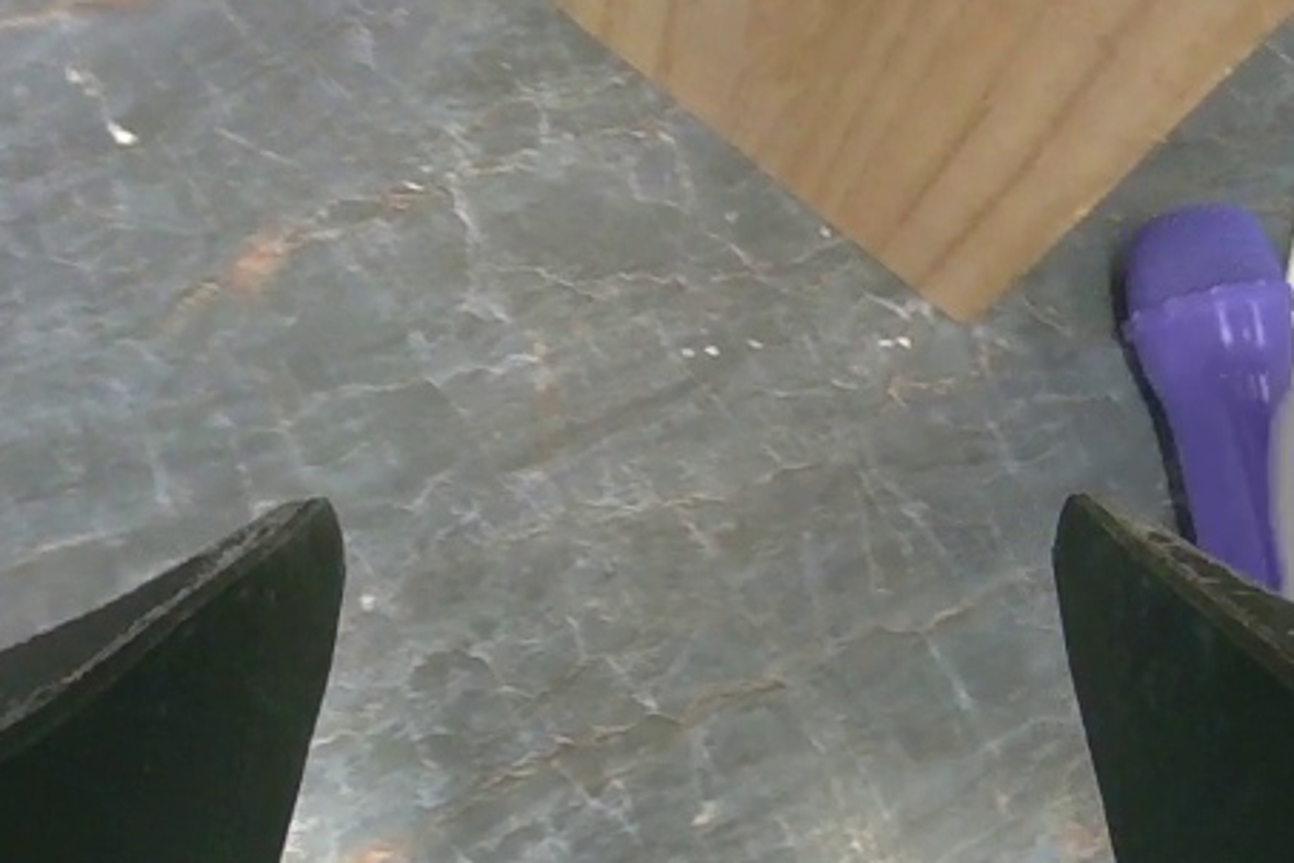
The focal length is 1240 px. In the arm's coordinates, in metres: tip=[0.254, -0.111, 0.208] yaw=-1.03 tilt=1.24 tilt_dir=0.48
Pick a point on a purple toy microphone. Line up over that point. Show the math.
Purple toy microphone: pixel (1212, 301)
Where the gripper would land: (584, 704)
Error right in the image ~ 0.164 m
Error up in the image ~ 0.102 m
Image right, in the arm's axes = (cos(yaw), sin(yaw)) = (cos(-1.03), sin(-1.03)) = (0.515, -0.857)
Image up, in the arm's axes = (-sin(yaw), cos(yaw)) = (0.857, 0.515)
Move = error right * image right + error up * image up = 0.164 * (0.515, -0.857) + 0.102 * (0.857, 0.515) = (0.172, -0.088) m
Target = tip + move = (0.254, -0.111) + (0.172, -0.088) = (0.426, -0.199) m
Distance to move = sqrt(0.172**2 + (-0.088)**2) = 0.193 m
Lined up before the move (within 0.02 m)? 0.193 >= 0.02, so no
